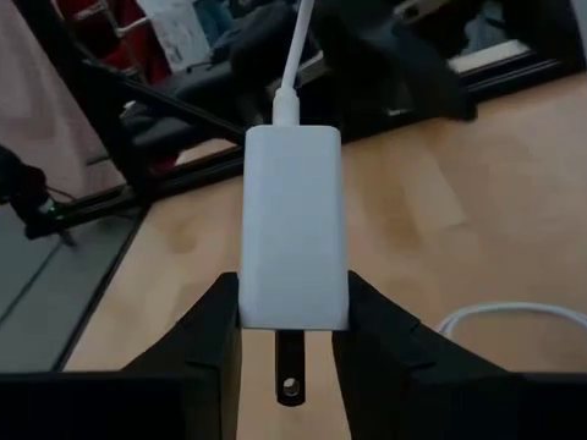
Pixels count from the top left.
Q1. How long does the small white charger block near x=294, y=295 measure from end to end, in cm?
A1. About 4 centimetres, I think.

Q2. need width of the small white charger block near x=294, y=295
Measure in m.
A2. It's about 0.02 metres across.

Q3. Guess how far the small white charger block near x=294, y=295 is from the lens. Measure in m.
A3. Close to 0.08 metres.

